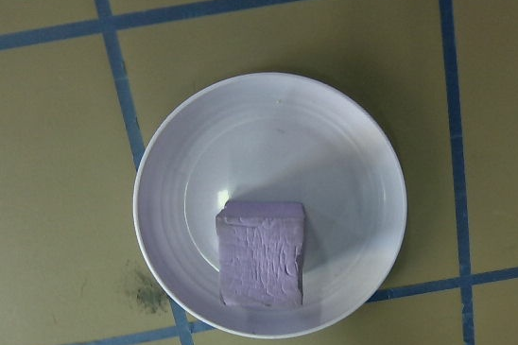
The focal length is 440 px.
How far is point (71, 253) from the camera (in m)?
0.342
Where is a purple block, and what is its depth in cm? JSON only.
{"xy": [261, 234], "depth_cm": 30.9}
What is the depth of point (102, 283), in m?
0.349
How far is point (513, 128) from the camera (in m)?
0.339
